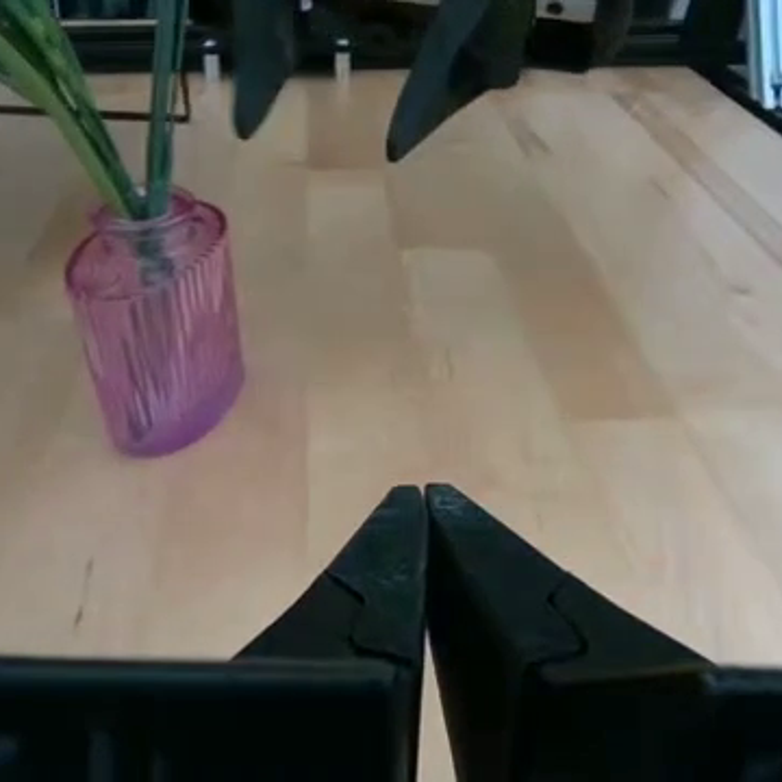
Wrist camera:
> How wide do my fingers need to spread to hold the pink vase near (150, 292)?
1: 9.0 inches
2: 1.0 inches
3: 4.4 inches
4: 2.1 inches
4
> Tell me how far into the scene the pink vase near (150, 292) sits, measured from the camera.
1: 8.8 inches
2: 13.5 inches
1
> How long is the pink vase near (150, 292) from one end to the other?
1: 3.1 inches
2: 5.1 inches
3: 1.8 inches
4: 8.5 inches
1
